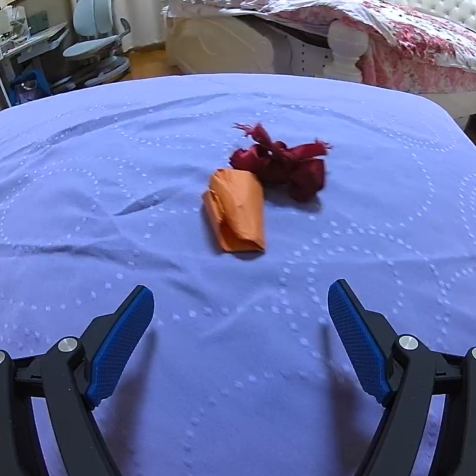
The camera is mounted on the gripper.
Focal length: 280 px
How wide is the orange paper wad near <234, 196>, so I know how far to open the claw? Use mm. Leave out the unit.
32
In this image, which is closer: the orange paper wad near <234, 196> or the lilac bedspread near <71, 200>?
orange paper wad
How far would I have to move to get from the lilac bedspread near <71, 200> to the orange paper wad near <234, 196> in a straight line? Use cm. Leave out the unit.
13
